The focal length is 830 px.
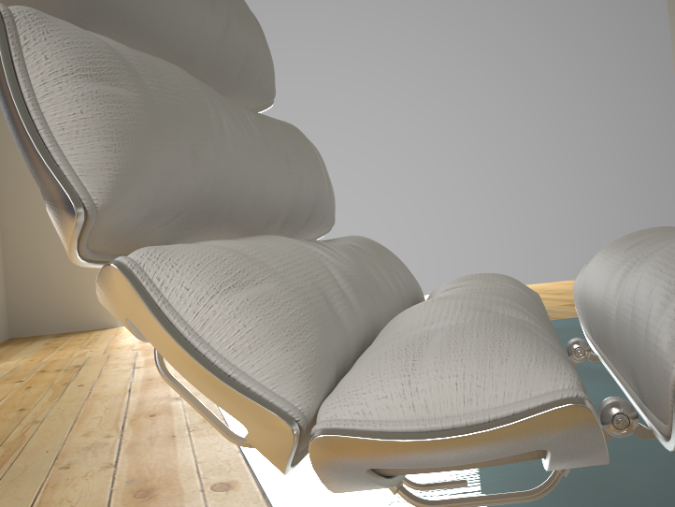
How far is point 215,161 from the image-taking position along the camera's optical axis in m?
0.51

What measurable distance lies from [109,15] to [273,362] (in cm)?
30

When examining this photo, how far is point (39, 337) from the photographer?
548 centimetres

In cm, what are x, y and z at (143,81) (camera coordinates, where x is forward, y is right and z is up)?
(45, -11, 9)

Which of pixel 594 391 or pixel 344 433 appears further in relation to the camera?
pixel 594 391

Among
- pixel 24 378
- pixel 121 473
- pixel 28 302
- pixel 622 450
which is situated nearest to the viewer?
pixel 622 450

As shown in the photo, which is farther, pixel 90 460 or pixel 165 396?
pixel 165 396

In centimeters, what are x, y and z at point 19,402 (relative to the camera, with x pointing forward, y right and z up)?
(258, -101, -47)

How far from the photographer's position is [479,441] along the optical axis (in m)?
0.35

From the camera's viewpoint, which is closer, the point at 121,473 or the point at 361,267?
the point at 361,267

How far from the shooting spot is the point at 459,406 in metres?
0.36

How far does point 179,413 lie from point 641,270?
1805 millimetres

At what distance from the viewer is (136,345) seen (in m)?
4.22

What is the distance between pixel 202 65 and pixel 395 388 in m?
0.45

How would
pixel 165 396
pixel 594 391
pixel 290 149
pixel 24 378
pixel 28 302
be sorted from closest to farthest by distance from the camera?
1. pixel 290 149
2. pixel 594 391
3. pixel 165 396
4. pixel 24 378
5. pixel 28 302

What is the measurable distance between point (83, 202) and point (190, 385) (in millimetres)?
2317

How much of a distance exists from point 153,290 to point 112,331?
523 centimetres

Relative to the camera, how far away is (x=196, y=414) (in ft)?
6.94

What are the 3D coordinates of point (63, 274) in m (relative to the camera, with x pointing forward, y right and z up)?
(5.71, -1.92, -0.15)

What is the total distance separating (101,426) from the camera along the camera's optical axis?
2068mm

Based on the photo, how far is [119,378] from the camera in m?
2.97

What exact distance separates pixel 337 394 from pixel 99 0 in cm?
32

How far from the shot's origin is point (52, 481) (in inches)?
60.8
